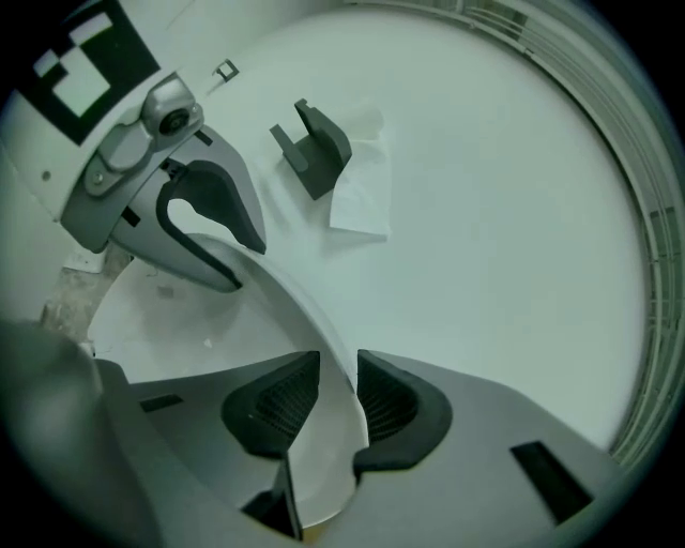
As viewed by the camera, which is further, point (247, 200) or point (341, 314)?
point (341, 314)

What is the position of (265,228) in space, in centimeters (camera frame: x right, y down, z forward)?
(-15.3, -8.8, 31.3)

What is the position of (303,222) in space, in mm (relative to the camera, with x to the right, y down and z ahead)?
(-70, -94, 297)

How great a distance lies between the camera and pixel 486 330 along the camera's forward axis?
221mm

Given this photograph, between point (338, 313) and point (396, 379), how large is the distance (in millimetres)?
212

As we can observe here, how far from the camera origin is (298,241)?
0.297 metres

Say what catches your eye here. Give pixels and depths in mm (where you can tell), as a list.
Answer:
- lid (171, 321)
- dark bracket (315, 151): 298 mm

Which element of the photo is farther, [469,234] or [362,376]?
[469,234]

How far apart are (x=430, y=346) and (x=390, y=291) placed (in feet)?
0.391

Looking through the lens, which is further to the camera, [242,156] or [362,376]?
[242,156]

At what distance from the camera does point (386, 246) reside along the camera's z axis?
26.5 cm

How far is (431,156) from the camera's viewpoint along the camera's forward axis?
0.258m

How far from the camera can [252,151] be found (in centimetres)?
34.3

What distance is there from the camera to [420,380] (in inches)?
2.36

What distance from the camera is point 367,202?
0.259 m

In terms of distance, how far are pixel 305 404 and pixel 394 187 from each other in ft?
1.055

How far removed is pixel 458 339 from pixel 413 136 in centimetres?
40.7

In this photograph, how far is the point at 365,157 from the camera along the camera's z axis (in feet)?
0.839
